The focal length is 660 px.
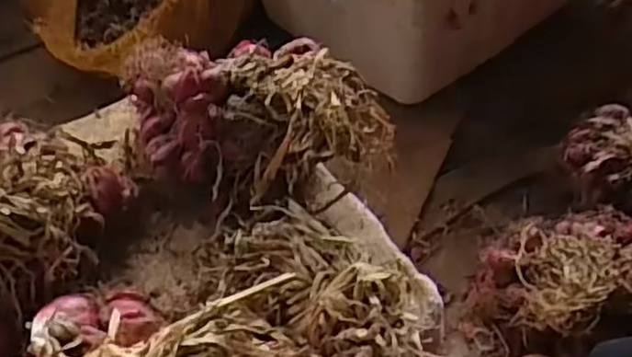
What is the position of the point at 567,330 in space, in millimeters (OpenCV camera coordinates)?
(288, 174, 762)

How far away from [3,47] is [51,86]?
0.210m

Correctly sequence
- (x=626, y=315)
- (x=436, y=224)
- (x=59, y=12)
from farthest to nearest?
(x=59, y=12) → (x=436, y=224) → (x=626, y=315)

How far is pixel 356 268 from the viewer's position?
49.5 centimetres

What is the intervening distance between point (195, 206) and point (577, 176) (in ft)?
2.007

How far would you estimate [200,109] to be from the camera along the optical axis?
57.1 centimetres

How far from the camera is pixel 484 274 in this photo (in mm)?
903

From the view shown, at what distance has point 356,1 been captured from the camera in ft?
3.533

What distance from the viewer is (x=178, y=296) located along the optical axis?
1.913 feet

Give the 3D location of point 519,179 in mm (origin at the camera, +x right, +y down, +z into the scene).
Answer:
(321, 2, 1048)

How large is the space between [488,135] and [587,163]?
6.80 inches

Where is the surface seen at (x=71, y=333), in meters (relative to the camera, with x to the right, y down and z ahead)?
(-0.183, 0.115, 0.496)

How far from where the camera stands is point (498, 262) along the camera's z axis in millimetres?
866

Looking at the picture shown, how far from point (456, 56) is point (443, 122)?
112 millimetres

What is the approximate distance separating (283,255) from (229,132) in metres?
0.124

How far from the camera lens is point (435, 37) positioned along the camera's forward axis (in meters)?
1.049

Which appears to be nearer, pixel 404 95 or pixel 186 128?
pixel 186 128

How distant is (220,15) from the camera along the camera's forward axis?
4.032ft

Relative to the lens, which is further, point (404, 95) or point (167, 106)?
point (404, 95)

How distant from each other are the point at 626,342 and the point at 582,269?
0.522 feet

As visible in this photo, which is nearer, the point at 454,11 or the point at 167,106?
the point at 167,106

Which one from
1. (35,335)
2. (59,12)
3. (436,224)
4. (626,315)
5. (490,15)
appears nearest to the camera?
(35,335)

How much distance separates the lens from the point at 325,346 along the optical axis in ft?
1.661
